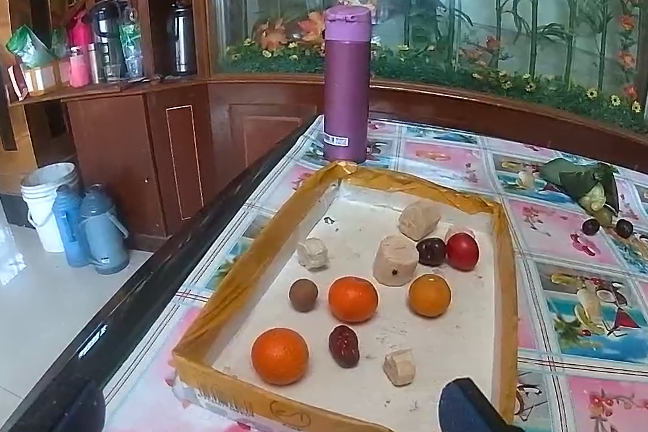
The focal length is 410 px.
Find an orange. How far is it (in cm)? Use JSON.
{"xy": [278, 352], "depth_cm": 22.9}
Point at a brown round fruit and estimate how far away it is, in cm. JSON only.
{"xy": [344, 346], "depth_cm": 25.0}
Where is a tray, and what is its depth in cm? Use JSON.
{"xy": [366, 195], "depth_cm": 41.6}
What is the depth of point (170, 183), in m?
1.57
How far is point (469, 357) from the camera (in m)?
0.25
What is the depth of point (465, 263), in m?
0.32
